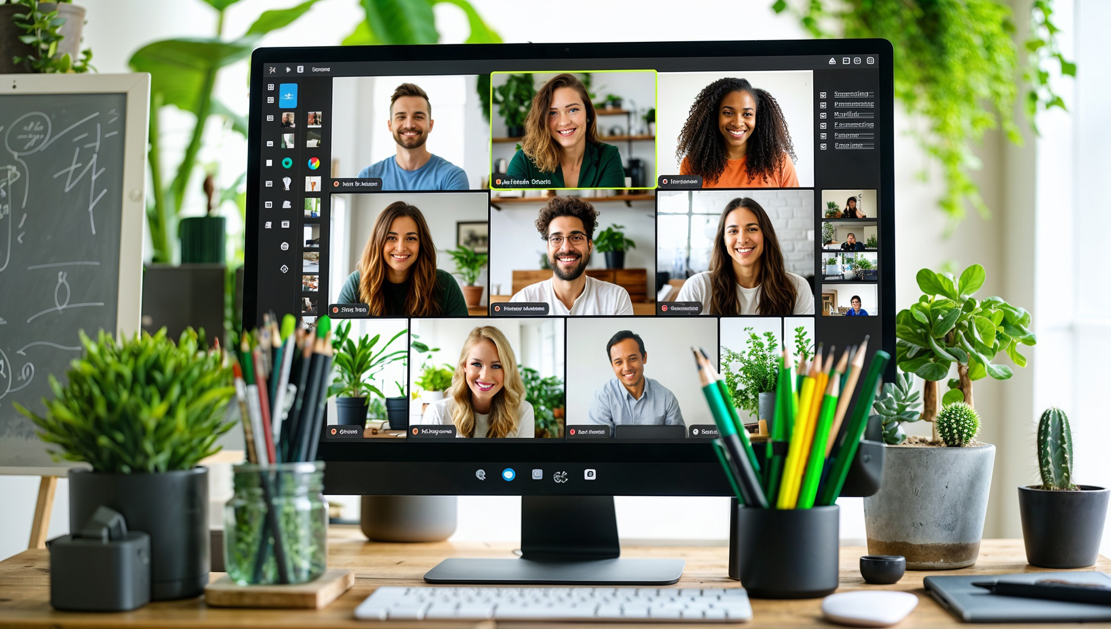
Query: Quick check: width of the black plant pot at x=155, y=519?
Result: ~11.8 cm.
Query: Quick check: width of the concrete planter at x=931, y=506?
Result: ~10.6 cm.
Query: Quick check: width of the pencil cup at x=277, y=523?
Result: ~7.6 cm.
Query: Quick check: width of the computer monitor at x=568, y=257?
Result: ~56.1 cm.
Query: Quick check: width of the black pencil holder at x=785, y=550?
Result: ~8.0 cm.
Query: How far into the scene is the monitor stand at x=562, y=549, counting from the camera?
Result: ~94.9 cm.
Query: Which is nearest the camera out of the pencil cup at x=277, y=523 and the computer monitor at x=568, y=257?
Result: The pencil cup.
